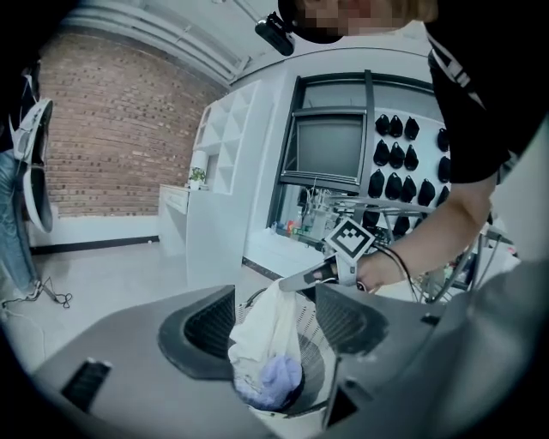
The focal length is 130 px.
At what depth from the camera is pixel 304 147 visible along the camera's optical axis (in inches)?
58.77

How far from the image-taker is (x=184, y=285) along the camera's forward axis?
2.810ft

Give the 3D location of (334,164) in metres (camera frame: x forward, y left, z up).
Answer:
(1.362, -0.665, 0.657)

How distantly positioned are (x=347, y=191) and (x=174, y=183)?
2.11 metres

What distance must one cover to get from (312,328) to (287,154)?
5.148ft

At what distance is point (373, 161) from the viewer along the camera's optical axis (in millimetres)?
1030

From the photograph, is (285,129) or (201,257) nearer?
(201,257)

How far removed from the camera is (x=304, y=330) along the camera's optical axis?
1.432 feet

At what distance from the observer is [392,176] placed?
929mm

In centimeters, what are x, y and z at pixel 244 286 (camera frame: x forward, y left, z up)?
(108.1, 29.0, -60.3)

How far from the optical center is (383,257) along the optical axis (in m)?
0.19

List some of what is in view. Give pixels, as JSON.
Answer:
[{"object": "garment", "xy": [270, 329]}]

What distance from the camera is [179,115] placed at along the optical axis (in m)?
1.18

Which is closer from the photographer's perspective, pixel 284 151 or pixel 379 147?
pixel 379 147

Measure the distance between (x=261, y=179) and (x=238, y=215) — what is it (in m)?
0.43

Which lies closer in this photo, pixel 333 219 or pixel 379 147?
pixel 379 147

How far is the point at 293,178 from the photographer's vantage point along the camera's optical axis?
139.3 centimetres

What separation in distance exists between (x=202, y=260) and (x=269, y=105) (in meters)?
1.59
